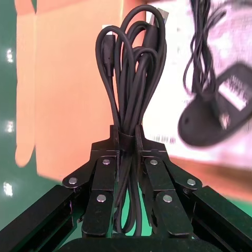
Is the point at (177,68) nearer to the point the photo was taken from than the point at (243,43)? No.
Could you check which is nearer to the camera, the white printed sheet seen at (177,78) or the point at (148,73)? point at (148,73)
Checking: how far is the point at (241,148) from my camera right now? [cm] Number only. 26.3
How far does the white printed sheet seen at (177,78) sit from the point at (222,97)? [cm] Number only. 6.1
